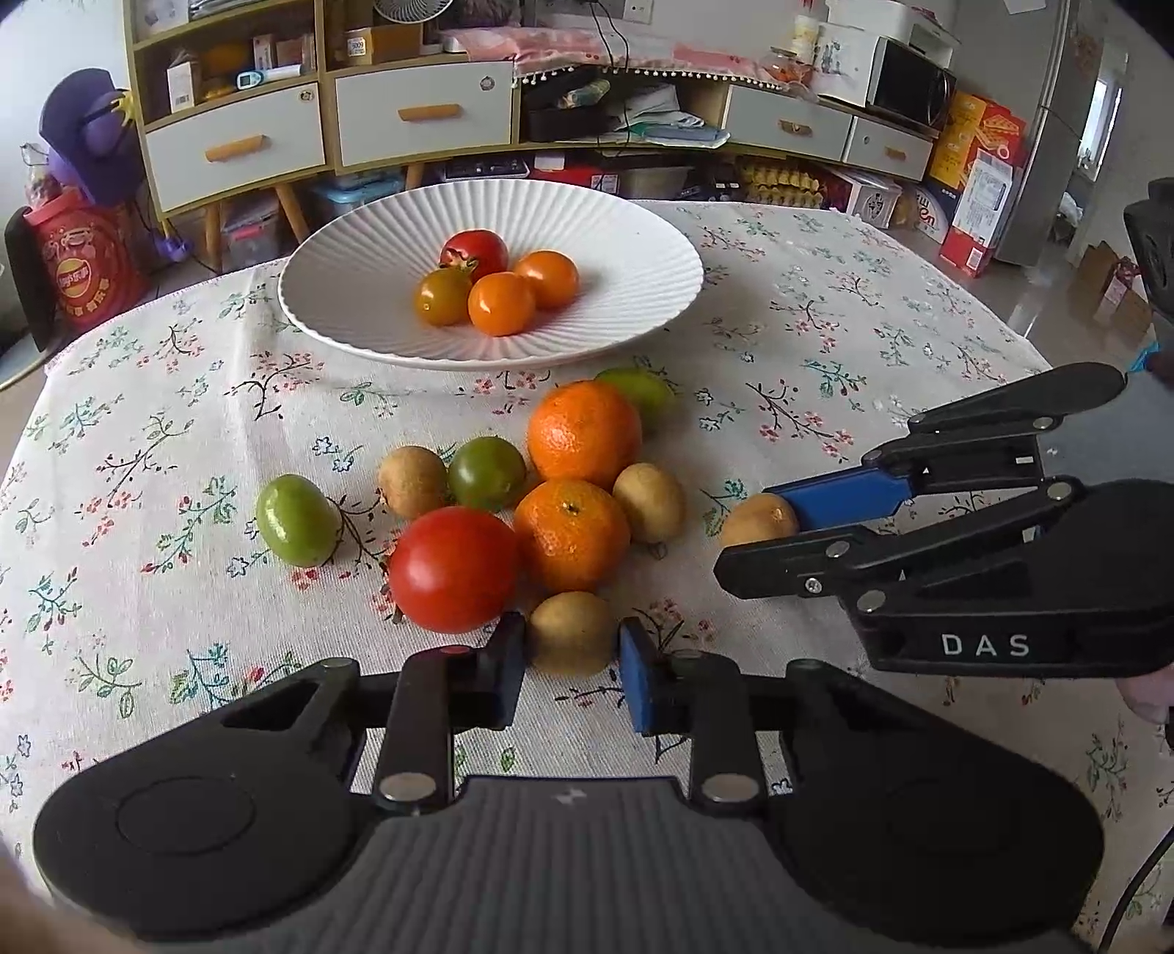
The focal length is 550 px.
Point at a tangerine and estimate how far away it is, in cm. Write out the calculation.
Pixel: (572, 531)
Opposite edges: (529, 493), (609, 574)
Apparent size = sqrt((609 - 529)^2 + (574 - 493)^2) = 114 px
Physical size ≈ 3.5 cm
Distance = focal length * physical size / apparent size = 550 * 3.5 / 114 = 16.9 cm
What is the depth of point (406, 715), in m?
0.077
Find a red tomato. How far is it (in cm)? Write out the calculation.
Pixel: (454, 564)
Opposite edges: (387, 569), (517, 569)
Apparent size = 517 - 387 = 130 px
Physical size ≈ 3.7 cm
Distance = focal length * physical size / apparent size = 550 * 3.7 / 130 = 15.7 cm
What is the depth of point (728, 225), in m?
0.395
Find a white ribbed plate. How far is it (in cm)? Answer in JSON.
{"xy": [348, 286], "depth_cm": 24.3}
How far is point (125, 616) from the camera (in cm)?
15.0
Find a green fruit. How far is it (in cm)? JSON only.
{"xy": [299, 521], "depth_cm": 16.3}
